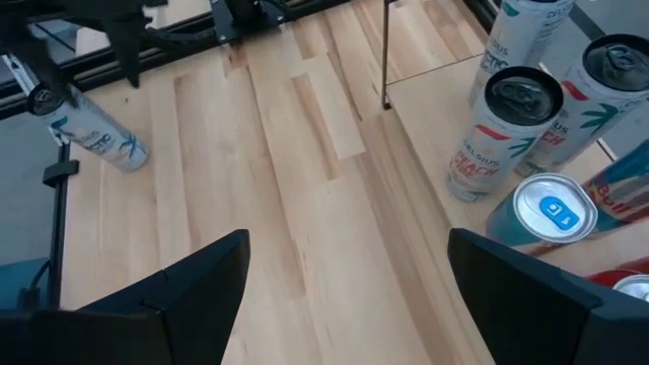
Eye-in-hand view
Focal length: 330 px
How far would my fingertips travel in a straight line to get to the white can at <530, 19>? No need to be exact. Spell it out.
Thirty centimetres.
